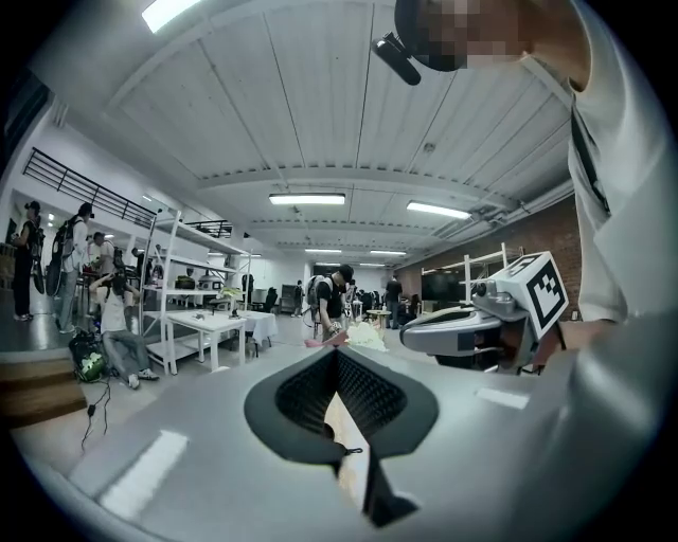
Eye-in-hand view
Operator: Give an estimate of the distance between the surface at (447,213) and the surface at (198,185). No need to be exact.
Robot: roughly 4.4 m
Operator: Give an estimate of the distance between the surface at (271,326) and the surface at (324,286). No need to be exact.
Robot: roughly 1.5 m
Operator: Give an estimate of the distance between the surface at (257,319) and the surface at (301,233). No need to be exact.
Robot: roughly 3.0 m
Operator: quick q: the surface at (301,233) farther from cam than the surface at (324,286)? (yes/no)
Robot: yes
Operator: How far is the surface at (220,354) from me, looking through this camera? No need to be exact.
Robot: Somewhere near 2.2 m.
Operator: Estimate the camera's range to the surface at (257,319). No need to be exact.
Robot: Close to 2.4 m.
